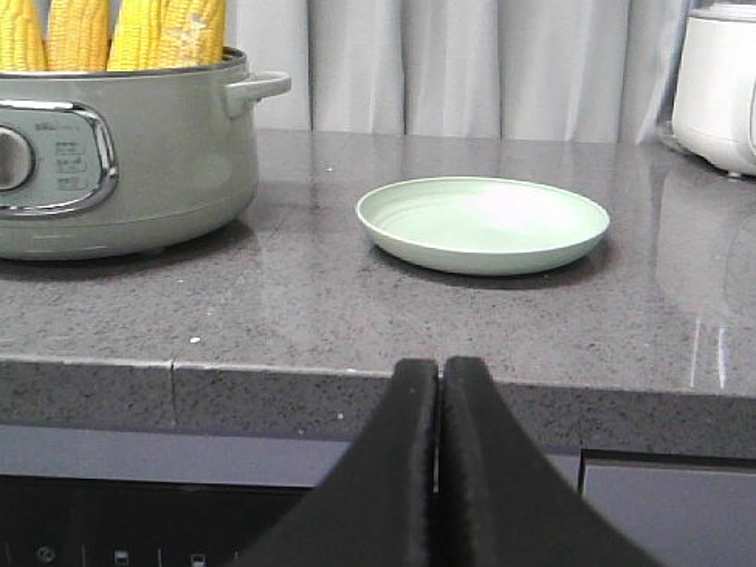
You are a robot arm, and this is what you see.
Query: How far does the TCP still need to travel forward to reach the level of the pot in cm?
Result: 36.2
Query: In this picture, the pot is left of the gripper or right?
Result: left
